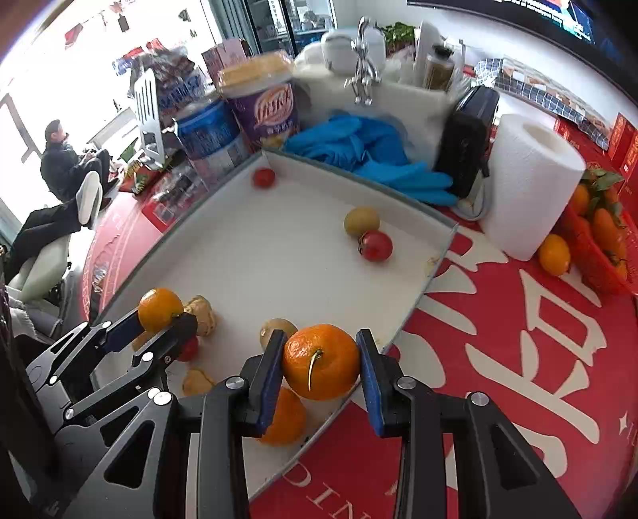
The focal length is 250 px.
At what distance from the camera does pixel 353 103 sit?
0.621ft

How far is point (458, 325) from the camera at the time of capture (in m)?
0.149

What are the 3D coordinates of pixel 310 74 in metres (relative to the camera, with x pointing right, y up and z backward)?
(-0.012, 0.208, -0.196)

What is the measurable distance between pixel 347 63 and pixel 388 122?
0.221 feet

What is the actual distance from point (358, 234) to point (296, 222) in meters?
0.060

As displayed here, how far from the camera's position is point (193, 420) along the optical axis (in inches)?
2.40

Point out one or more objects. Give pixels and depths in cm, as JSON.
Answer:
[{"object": "stemmed mandarin", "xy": [321, 361], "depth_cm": 9.2}]

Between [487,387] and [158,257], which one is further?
[158,257]

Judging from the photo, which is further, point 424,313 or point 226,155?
point 226,155

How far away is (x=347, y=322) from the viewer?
163 mm

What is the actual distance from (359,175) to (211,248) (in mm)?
150

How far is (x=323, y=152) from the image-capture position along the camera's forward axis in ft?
0.682

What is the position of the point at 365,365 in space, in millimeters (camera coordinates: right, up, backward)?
(17, -35, -89)

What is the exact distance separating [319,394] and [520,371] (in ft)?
0.474

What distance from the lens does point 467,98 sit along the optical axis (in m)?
0.159

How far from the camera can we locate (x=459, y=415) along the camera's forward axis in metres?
0.061

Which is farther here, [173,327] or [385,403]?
[173,327]

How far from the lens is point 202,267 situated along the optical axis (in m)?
0.207
